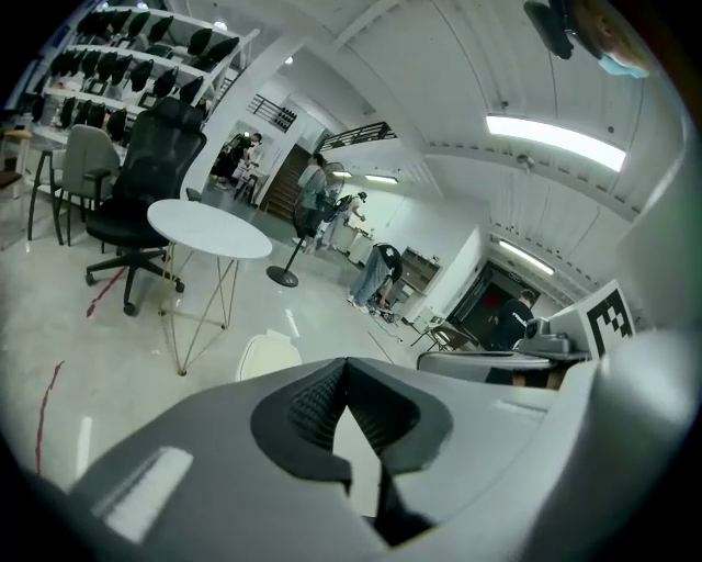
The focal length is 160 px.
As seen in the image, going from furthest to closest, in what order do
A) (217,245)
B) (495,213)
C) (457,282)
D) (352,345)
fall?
(457,282)
(495,213)
(352,345)
(217,245)

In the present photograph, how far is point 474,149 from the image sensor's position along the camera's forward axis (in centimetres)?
156.9

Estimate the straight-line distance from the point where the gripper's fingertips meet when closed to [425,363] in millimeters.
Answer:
60

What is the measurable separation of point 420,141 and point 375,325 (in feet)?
9.926

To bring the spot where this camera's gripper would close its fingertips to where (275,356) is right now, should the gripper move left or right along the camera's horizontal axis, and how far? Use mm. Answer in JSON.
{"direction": "left", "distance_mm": 261}

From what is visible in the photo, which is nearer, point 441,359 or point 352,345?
point 441,359

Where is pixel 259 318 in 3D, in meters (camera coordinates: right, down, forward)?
(-0.671, 0.314, 1.145)

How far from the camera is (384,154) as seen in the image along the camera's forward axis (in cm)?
322.2

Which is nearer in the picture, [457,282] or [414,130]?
[414,130]

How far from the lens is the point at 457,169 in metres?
2.203

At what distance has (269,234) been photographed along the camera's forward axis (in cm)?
210.0

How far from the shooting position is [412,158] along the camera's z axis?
2.432 meters

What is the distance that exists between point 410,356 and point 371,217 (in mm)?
3579

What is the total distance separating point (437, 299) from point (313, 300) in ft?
8.687

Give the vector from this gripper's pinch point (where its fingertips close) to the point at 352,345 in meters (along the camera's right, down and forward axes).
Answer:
(0.038, 0.619, 1.457)

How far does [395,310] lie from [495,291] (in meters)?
4.242

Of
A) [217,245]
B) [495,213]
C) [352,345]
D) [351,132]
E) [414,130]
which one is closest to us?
[217,245]

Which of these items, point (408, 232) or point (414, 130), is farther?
point (408, 232)

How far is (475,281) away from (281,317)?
18.017ft

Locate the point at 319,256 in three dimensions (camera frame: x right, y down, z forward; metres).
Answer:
(-0.472, -0.357, 2.720)

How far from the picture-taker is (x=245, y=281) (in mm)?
1406

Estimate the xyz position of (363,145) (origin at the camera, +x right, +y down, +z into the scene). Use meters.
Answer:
(0.402, -3.396, 3.565)

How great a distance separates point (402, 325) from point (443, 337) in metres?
0.914

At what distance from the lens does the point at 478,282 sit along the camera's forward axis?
14.331 ft

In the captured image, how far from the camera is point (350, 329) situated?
1.808 meters

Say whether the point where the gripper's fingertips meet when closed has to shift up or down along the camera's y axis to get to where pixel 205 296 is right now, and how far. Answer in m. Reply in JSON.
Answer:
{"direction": "down", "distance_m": 0.085}

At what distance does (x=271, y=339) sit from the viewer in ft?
1.871
